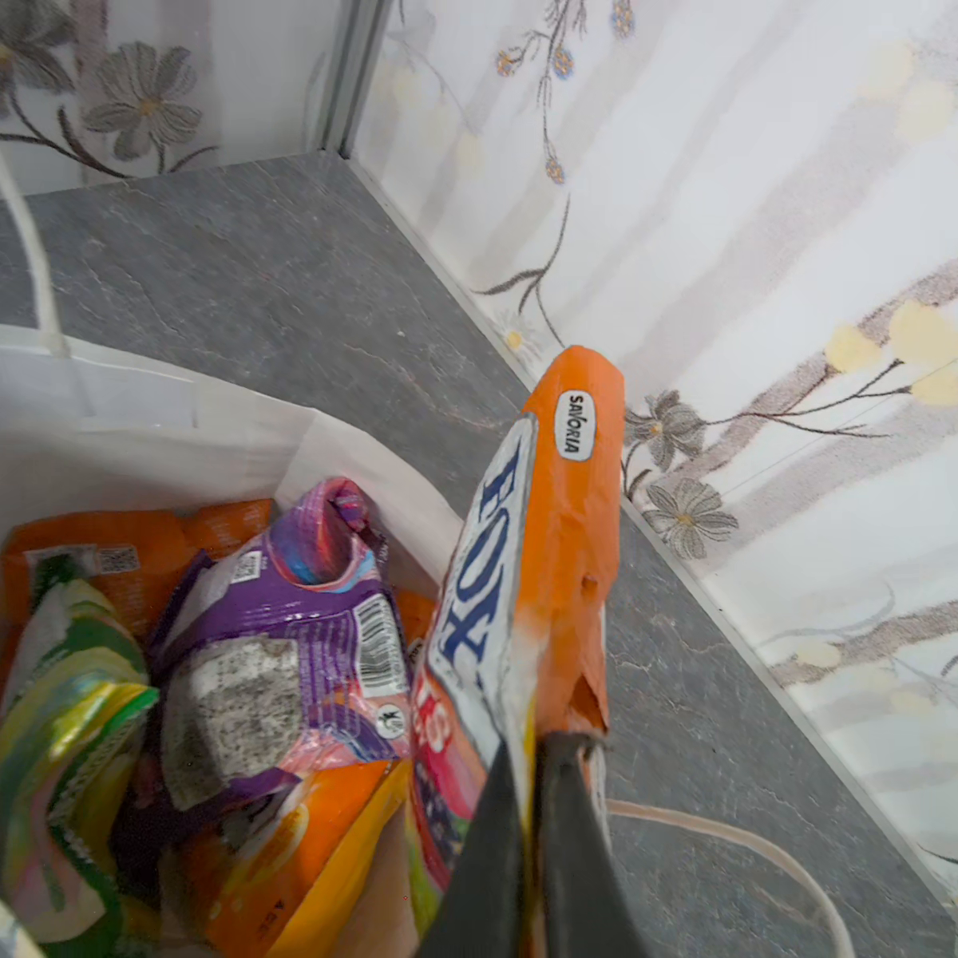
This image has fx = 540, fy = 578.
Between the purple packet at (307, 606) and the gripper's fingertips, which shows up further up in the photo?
the purple packet at (307, 606)
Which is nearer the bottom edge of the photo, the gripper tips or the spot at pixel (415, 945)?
the spot at pixel (415, 945)
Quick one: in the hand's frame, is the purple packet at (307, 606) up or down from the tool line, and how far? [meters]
0.060 m down
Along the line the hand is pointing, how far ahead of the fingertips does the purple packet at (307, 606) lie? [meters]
0.111 m
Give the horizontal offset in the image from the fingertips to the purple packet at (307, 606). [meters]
0.090 m to the left
